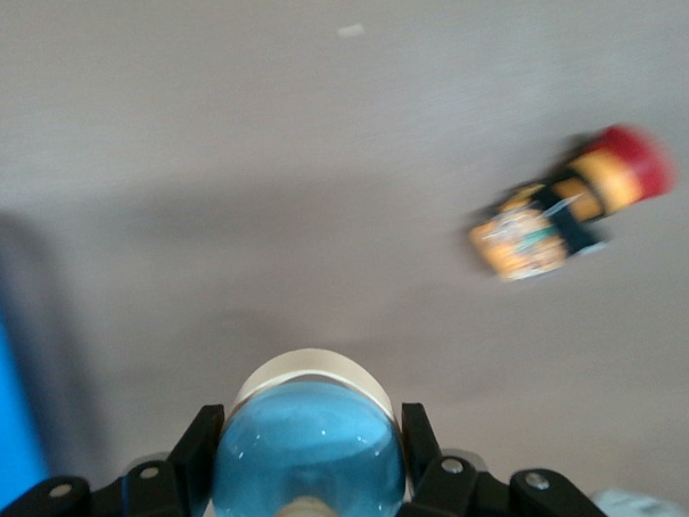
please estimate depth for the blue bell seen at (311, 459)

4.7 in.

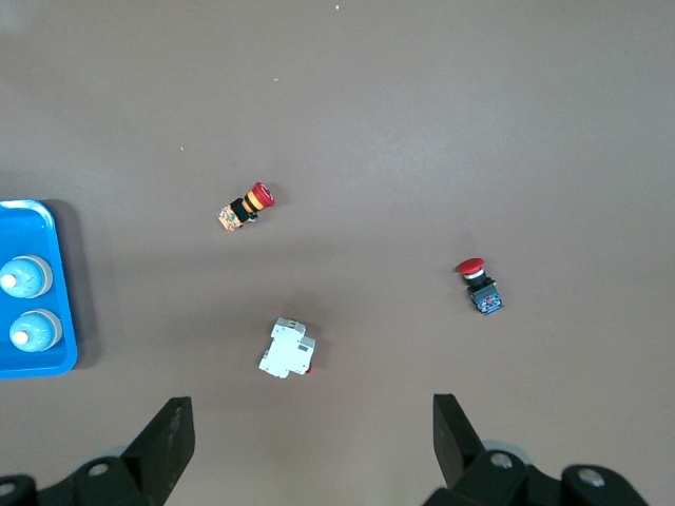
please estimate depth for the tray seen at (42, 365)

24.2 in.

